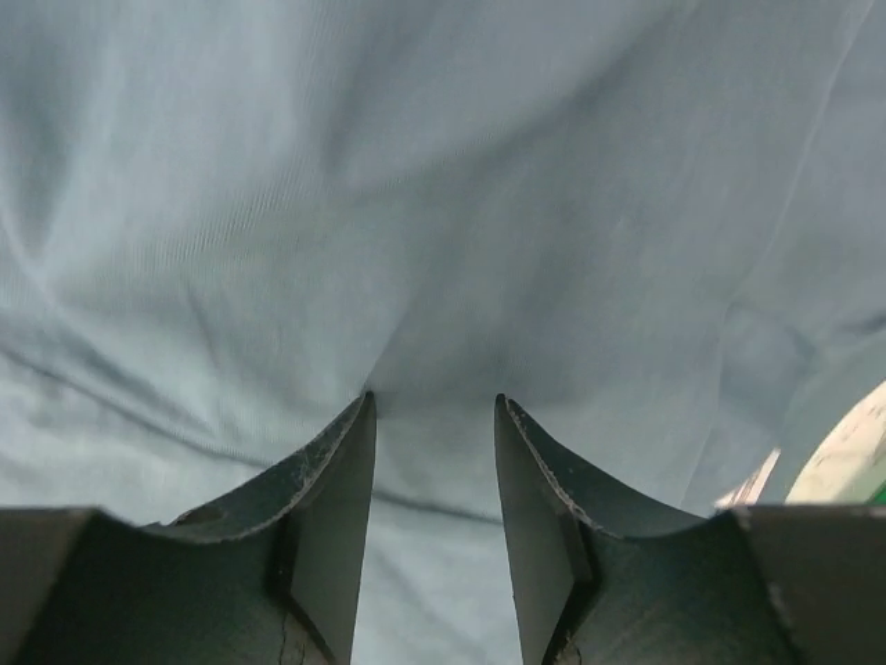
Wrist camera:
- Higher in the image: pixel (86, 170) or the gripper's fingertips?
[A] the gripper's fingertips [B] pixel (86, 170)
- B
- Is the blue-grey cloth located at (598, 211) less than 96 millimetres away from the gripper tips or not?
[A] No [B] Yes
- B
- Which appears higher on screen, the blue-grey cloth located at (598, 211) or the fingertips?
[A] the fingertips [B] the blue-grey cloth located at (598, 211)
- B
